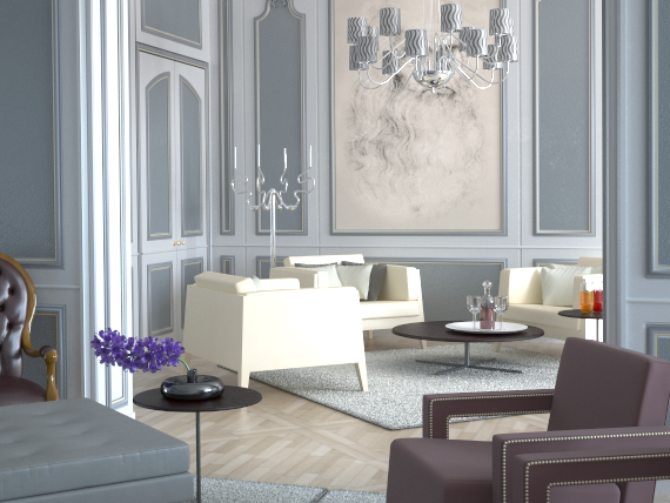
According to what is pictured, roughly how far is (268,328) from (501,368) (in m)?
1.67

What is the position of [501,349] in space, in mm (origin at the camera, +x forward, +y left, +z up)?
(6960, -1087, -643)

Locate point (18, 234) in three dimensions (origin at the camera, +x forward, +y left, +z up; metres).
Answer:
(4.35, 1.35, 0.07)

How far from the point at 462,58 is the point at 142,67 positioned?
2.26 m

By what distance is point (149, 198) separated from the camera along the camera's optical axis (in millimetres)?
6977

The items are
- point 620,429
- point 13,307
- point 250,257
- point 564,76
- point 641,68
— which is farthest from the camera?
point 250,257

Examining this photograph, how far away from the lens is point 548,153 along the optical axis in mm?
7300

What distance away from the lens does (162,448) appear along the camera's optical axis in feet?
9.04

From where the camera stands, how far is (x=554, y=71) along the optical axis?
23.8 feet

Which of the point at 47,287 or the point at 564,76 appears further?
the point at 564,76

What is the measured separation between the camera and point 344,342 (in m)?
5.42

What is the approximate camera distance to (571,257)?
23.9ft

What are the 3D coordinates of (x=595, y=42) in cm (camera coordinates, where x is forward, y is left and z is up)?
(717, -176, 142)

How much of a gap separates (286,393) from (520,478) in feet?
10.8

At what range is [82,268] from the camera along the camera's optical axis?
4.26 m

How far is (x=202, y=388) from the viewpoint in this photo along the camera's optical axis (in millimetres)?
3247

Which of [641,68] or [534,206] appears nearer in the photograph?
[641,68]

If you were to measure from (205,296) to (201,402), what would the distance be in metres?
2.40

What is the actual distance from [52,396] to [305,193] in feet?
13.6

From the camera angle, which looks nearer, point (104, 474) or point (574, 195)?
point (104, 474)

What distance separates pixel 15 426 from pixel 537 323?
4073 millimetres

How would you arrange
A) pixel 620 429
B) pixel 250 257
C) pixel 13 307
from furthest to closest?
pixel 250 257, pixel 13 307, pixel 620 429

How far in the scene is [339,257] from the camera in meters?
7.31
